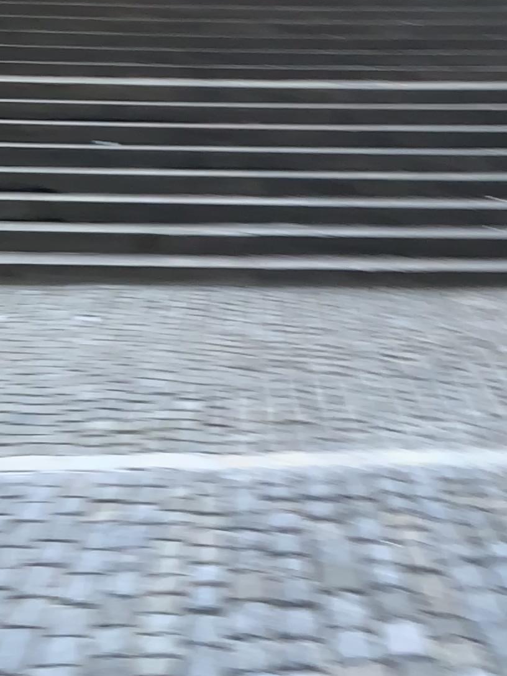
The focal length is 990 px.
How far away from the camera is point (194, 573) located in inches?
108

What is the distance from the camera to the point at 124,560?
282cm

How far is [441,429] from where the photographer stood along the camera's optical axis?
3874mm

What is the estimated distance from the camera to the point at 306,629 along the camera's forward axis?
244 centimetres

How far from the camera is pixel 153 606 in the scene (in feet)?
8.39

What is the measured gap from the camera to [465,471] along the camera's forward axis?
11.3 feet

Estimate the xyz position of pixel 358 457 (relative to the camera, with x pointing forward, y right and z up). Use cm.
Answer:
(359, 38, -43)

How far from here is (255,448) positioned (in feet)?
12.1

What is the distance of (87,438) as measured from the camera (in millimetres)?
3775

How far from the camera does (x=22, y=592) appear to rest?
262cm
